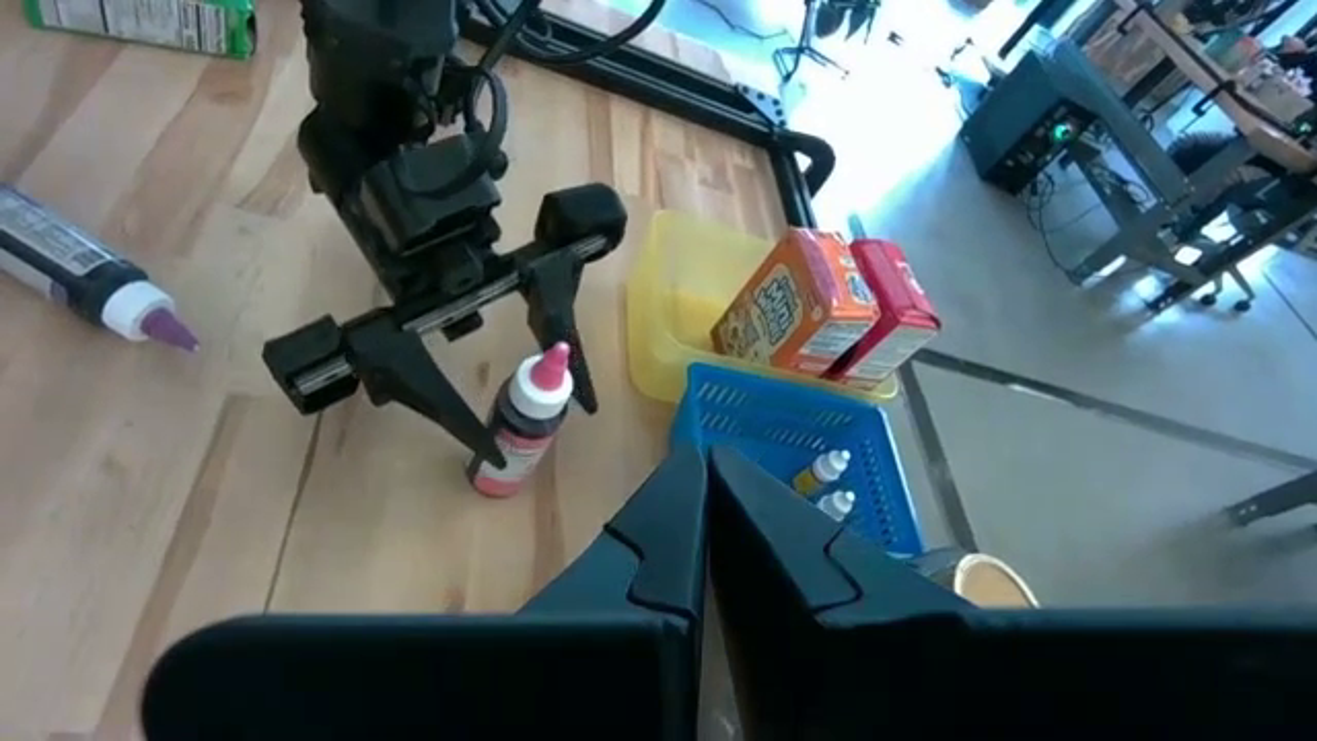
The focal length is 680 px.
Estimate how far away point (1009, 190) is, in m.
3.30
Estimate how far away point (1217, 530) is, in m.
2.33
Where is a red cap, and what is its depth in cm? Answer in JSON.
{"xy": [550, 369], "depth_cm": 30.3}
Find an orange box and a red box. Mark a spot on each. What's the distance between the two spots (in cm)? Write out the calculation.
Orange box: at (803, 311), depth ≈ 41.6 cm
Red box: at (908, 326), depth ≈ 42.2 cm
Offset across the image ≈ 6.8 cm
Depth offset = 42.2 - 41.6 = 0.6 cm
Straight-line distance = sqrt(offset across the image^2 + depth offset^2) = sqrt(6.8^2 + 0.6^2) = 6.8 cm
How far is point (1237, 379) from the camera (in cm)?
314.2
